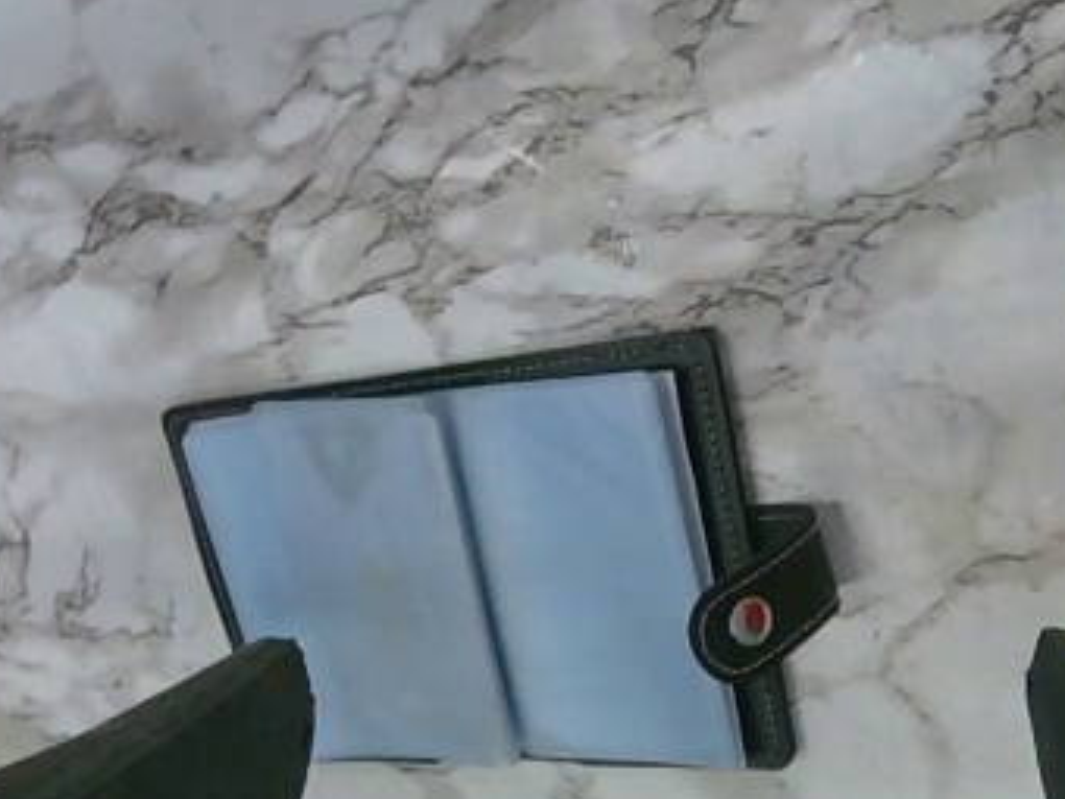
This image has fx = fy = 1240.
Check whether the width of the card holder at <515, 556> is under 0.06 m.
no

